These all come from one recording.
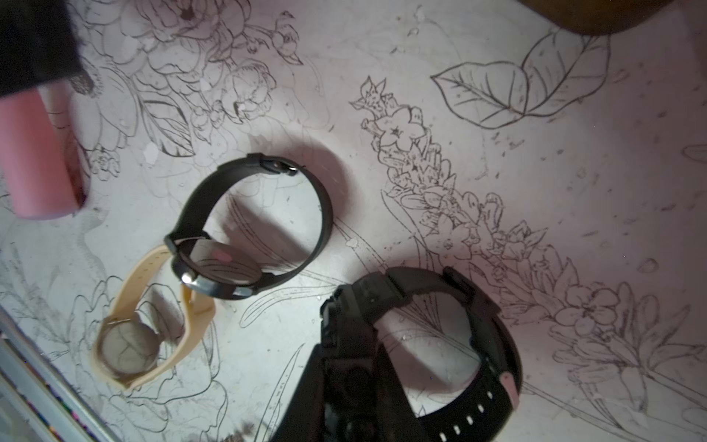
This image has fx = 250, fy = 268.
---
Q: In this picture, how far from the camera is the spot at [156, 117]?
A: Depth: 5.7 inches.
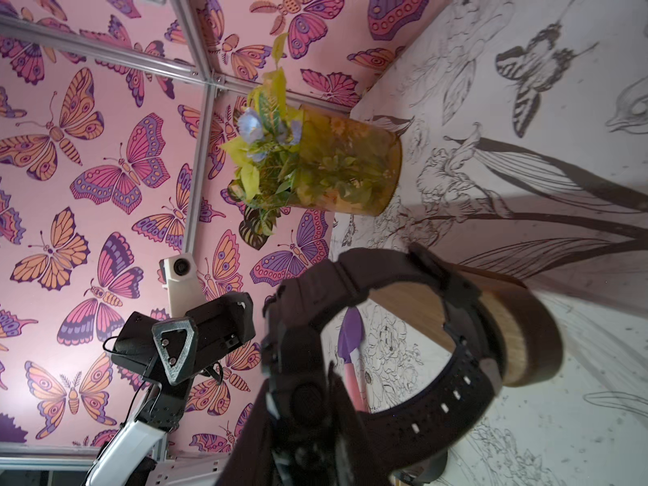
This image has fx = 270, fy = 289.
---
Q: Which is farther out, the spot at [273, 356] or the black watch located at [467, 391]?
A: The black watch located at [467, 391] is the farther one.
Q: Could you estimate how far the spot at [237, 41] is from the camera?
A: Looks like 23.0 inches.
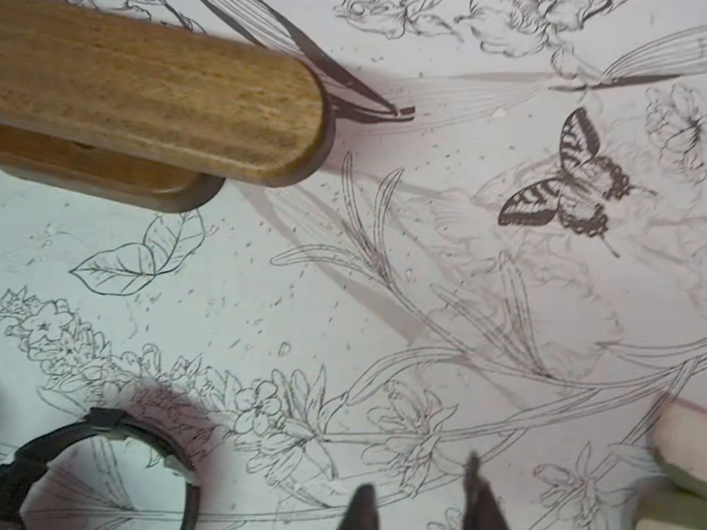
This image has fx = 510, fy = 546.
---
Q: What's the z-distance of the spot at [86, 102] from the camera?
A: Approximately 8.1 inches.
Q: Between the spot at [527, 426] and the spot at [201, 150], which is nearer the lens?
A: The spot at [201, 150] is closer.
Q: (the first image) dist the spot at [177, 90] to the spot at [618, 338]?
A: Around 9.5 inches, point to point.
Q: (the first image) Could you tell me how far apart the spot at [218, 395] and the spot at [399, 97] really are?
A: 7.6 inches or so.
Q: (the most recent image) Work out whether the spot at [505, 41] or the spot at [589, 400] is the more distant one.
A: The spot at [505, 41], I'd say.
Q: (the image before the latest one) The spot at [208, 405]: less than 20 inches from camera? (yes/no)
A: No.
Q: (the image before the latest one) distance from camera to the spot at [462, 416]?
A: Roughly 4.1 inches.
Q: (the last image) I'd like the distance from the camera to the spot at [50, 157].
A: Estimated at 10.8 inches.
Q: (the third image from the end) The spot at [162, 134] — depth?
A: 5.7 inches or so.
